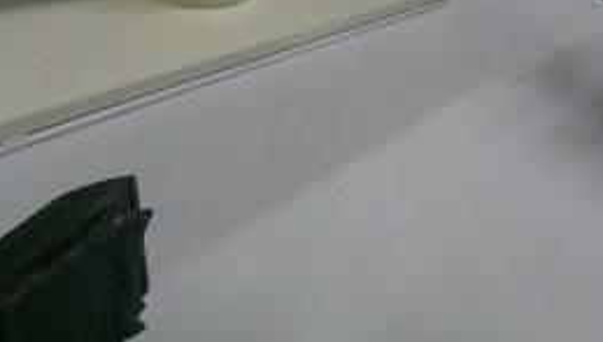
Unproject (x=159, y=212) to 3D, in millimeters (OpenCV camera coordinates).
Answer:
(-56, 17, 205)

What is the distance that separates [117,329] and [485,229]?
19.0 cm

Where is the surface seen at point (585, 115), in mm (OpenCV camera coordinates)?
(191, -38, 326)

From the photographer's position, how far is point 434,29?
373 millimetres

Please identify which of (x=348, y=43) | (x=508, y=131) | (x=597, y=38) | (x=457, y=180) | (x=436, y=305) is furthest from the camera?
(x=597, y=38)

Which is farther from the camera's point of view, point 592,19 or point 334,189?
point 592,19

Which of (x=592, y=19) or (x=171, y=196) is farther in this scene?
(x=592, y=19)

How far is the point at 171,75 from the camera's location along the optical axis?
25.1 cm

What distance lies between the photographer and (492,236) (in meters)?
0.229

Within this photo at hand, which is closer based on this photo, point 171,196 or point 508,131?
point 171,196

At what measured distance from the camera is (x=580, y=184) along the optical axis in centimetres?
27.0

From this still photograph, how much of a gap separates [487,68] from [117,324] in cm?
32.5

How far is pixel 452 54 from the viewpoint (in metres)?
0.349

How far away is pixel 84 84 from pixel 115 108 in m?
0.016

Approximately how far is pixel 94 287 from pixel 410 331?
138mm

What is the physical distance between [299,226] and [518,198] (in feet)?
0.391

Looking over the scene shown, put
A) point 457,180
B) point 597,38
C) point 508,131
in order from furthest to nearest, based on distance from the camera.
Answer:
point 597,38
point 508,131
point 457,180

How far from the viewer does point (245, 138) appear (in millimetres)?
246

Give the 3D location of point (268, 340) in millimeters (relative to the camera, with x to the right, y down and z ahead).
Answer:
(-11, 58, 173)

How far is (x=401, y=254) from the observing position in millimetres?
211

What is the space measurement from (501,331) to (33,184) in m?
0.192

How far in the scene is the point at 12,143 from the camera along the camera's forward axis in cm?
21.1

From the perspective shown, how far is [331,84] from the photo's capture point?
29.3 centimetres
